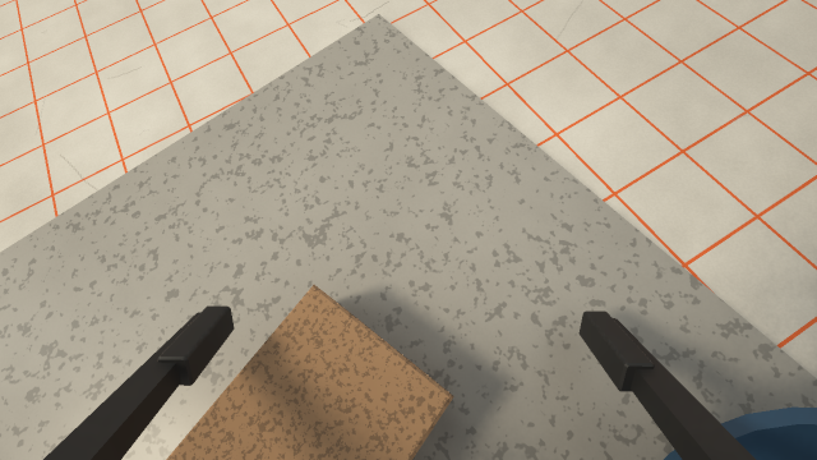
Q1. How far left/right must the TCP travel to sit in line with pixel (715, 202) in inches?
A1. Right: 4 in

Q2. For this frame, decide whether the end effector is aligned with pixel (374, 191) to within 2 in. Answer yes or no.
A2. Yes

Q3. Per the end effector's camera, does it need to go up or down to point at pixel (715, 202)?
A3. Up

Q4. What is the Euclidean distance from the gripper fingertips to pixel (0, 247) in inches?
A4. Approx. 7 in

